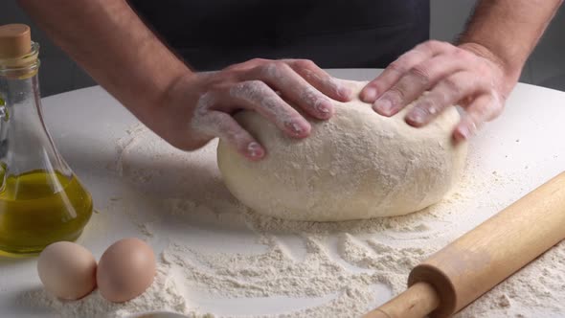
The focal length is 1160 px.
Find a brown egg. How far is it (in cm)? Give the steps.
Pixel: (125, 270)
Edges: (105, 298), (145, 243)
Apparent size = √((145 − 105)² + (298 − 243)²) = 68 px
Physical size ≈ 5.9 cm
Distance = focal length × physical size ÷ apparent size = 1160 × 5.9 ÷ 68 = 100.6 cm
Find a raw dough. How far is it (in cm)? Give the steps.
Pixel: (346, 166)
Edges: (223, 175), (464, 156)
Apparent size = √((464 − 223)² + (175 − 156)²) = 242 px
Physical size ≈ 23.6 cm
Distance = focal length × physical size ÷ apparent size = 1160 × 23.6 ÷ 242 = 113.1 cm
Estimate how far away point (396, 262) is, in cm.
107.5
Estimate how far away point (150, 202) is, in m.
1.192
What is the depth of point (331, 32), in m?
1.518
